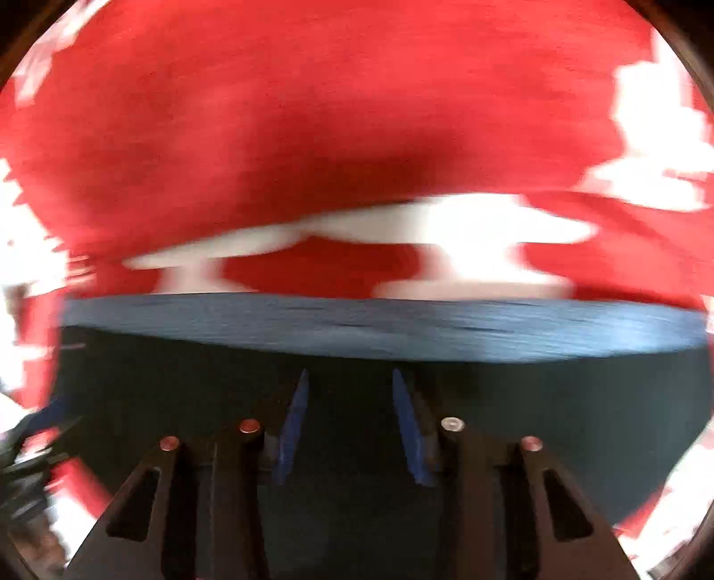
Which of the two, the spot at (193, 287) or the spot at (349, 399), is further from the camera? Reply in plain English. Between the spot at (193, 287) and the spot at (349, 399), the object deeper in the scene is the spot at (193, 287).
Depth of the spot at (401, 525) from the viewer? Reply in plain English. Looking through the camera, the spot at (401, 525) is about 11.8 cm away.
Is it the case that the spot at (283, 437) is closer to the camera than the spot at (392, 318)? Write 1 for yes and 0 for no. 1
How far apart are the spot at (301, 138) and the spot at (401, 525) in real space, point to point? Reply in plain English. Measured point to point, the spot at (301, 138) and the spot at (401, 525) are 20.9 cm apart.
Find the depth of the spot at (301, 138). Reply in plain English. The z-distance from the camera to the spot at (301, 138) is 10.7 cm.
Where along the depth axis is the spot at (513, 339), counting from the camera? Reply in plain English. The spot at (513, 339) sits 12.7 cm from the camera.
